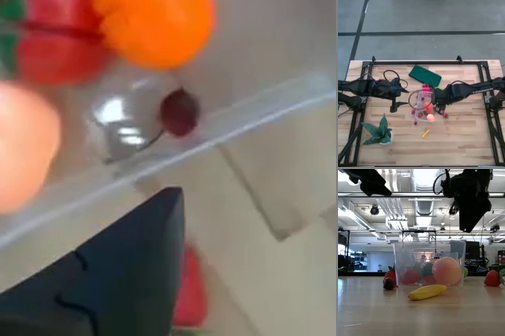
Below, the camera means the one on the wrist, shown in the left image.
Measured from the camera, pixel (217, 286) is 242mm away.
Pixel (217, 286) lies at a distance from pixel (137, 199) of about 58mm.
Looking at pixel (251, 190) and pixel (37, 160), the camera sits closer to pixel (37, 160).
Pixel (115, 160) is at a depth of 238mm.
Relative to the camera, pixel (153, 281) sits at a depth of 83mm.
